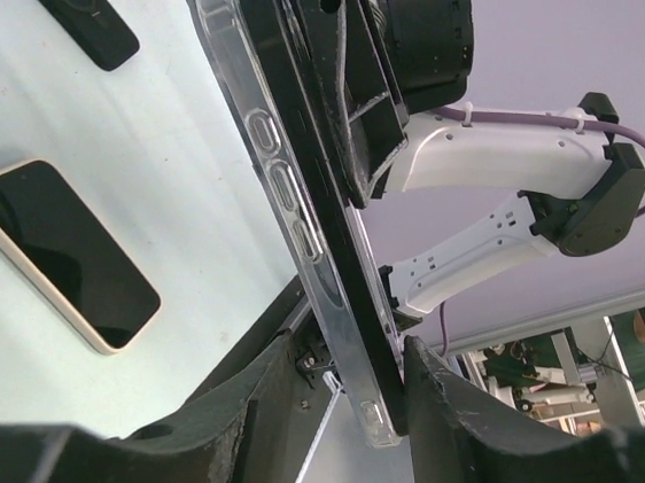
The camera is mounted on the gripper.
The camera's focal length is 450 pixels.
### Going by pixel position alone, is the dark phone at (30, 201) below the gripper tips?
no

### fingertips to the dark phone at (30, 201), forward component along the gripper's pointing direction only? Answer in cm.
16.6

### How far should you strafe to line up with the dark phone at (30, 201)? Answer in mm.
left: 230

